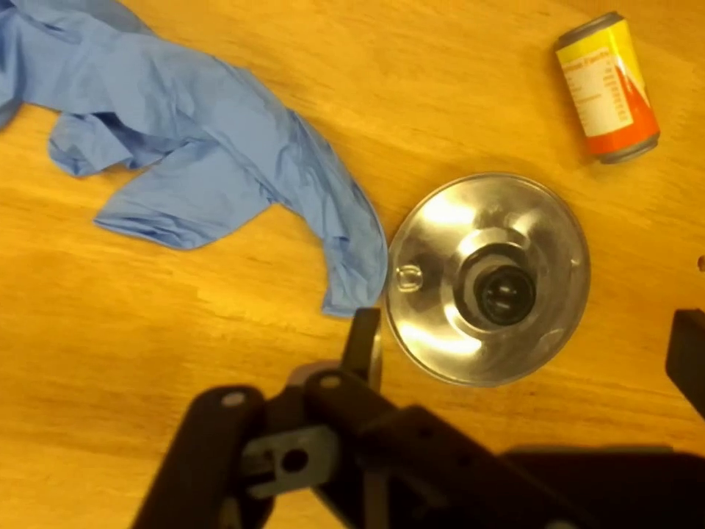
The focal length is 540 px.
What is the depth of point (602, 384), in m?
0.269
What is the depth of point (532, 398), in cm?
26.1
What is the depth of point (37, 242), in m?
0.199
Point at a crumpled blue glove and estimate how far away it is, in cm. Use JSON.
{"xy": [229, 133], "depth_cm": 19.5}
